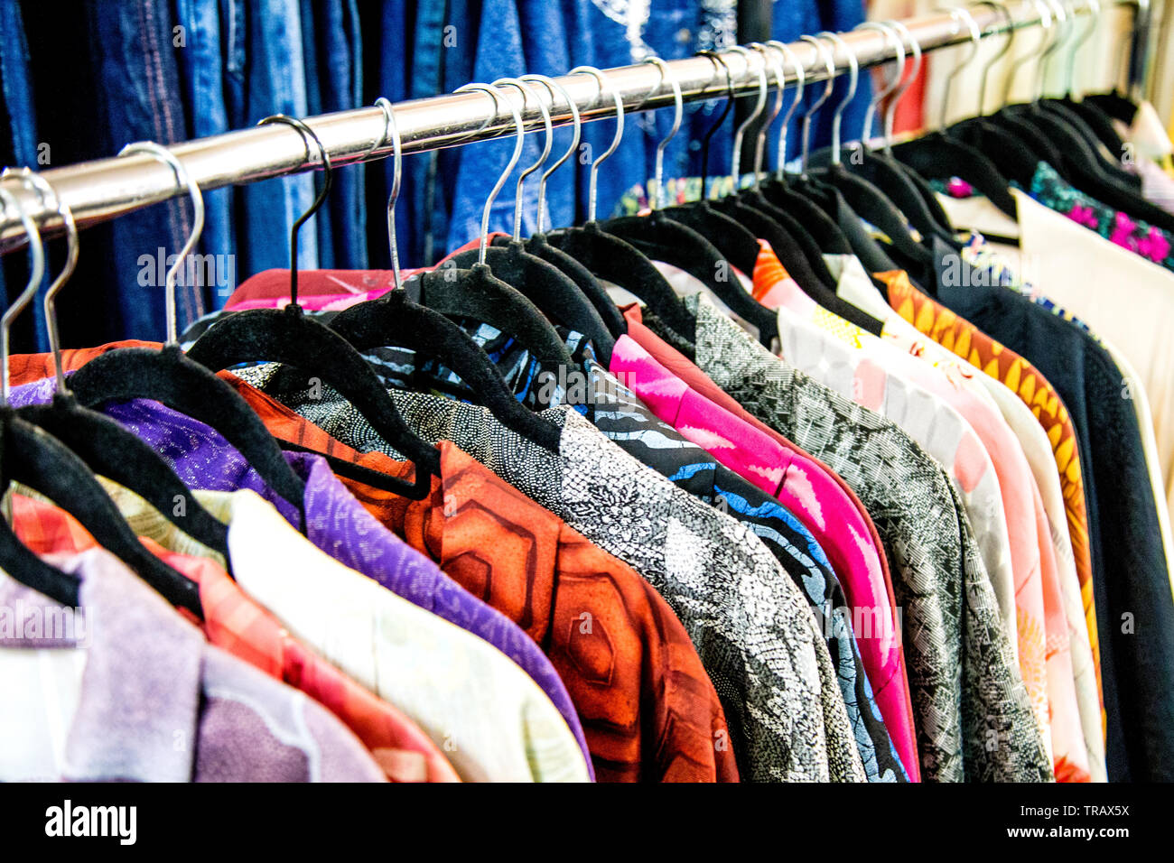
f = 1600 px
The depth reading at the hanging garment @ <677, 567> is 0.965m.
